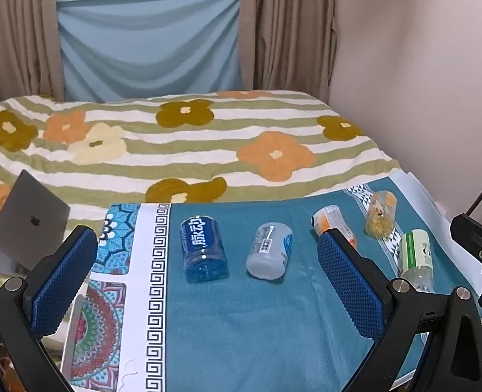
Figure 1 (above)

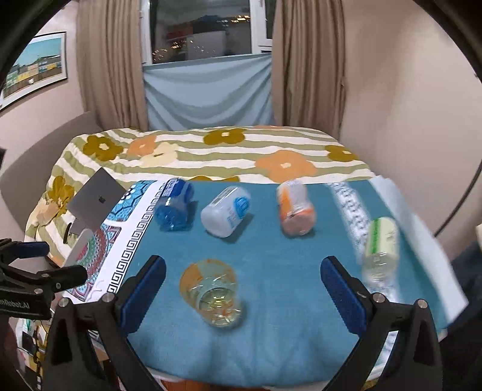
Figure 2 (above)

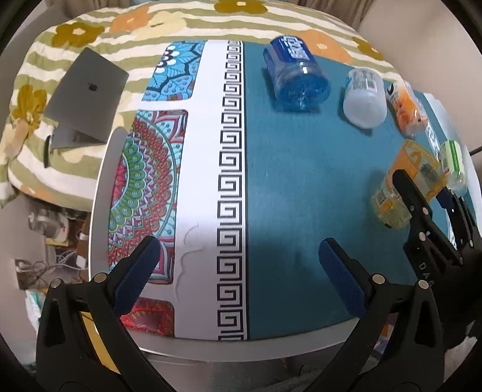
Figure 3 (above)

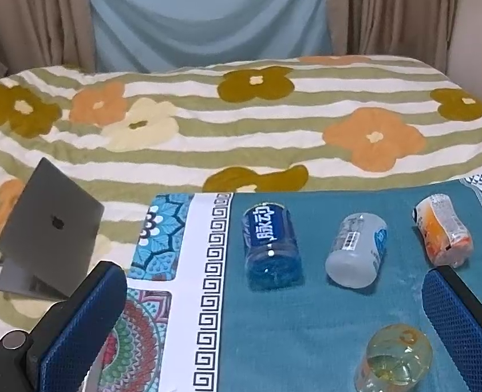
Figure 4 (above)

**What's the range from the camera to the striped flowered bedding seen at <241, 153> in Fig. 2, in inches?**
36.0 inches

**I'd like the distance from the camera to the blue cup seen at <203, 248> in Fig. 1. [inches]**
14.2 inches

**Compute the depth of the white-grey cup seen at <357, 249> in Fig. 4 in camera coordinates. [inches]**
14.2 inches

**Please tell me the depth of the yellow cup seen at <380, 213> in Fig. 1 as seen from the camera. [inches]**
16.9 inches

